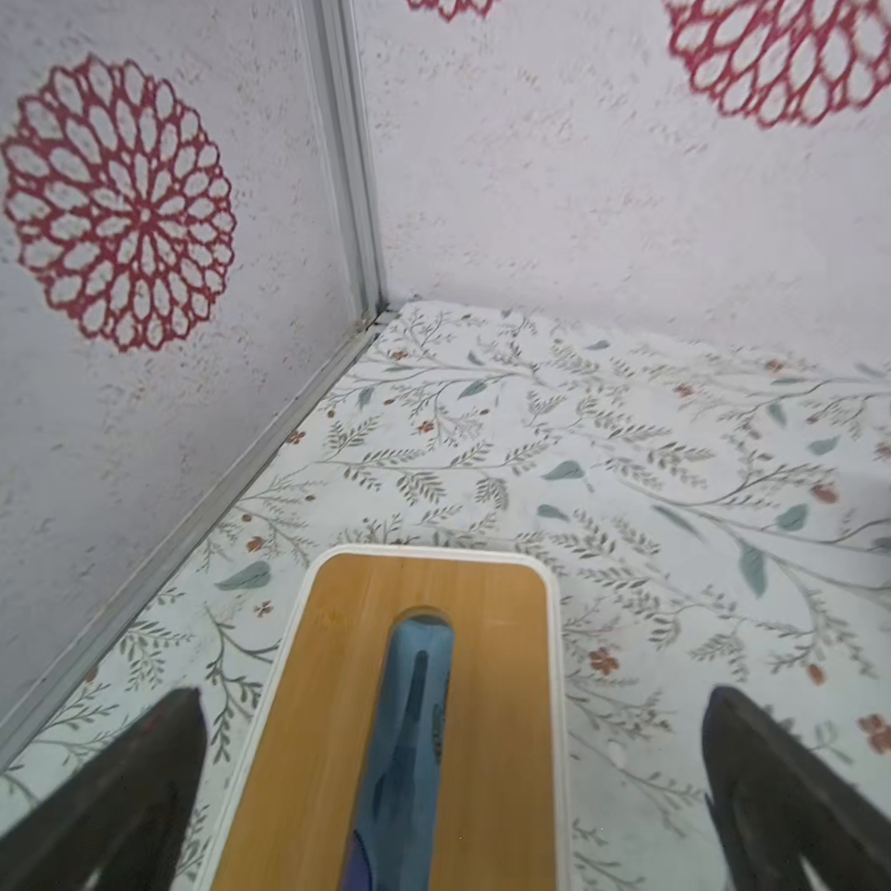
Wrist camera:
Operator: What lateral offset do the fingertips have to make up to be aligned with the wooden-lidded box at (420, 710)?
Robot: 18 millimetres left
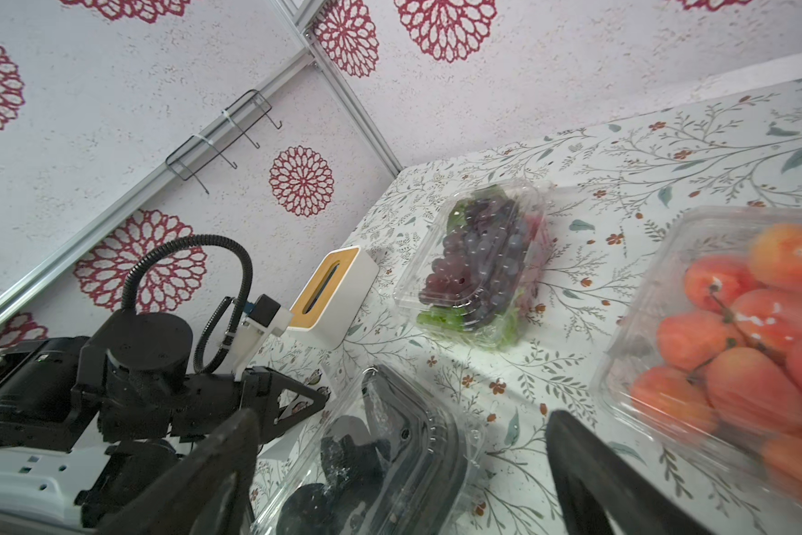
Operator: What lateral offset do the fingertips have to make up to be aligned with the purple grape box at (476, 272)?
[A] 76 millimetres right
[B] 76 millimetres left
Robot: A
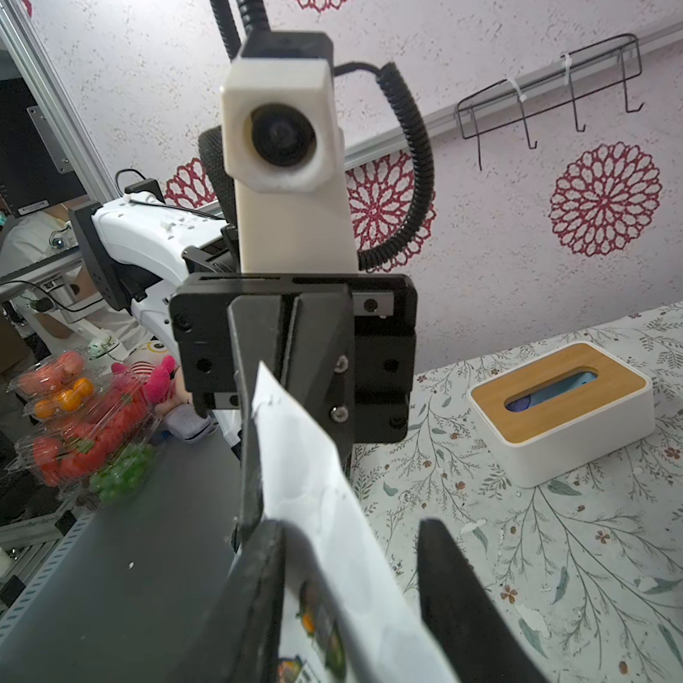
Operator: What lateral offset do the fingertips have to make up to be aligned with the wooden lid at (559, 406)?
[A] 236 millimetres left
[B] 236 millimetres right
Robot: B
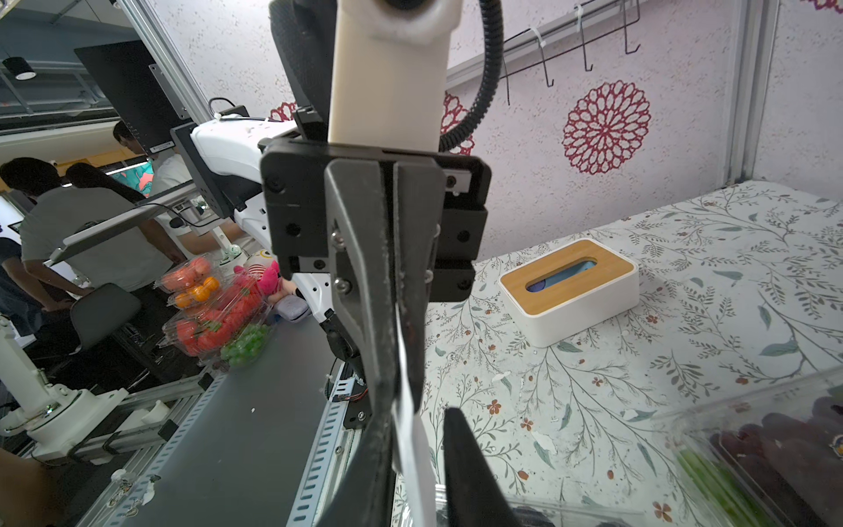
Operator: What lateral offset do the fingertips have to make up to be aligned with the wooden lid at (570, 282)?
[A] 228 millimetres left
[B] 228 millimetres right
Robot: B
